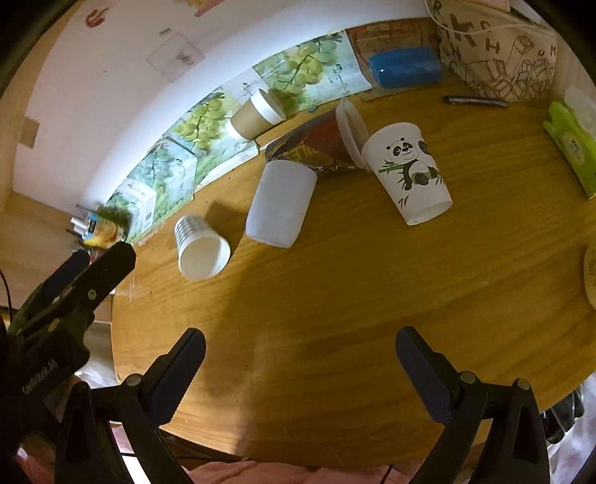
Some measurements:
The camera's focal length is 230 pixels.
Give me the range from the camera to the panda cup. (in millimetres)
The camera is 172 millimeters from the panda cup.
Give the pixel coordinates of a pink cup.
I can't answer that: there isn't a pink cup in the photo.
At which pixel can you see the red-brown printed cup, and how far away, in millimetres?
[320, 143], 209 millimeters
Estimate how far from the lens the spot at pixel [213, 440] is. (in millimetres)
Its depth is about 261 millimeters.
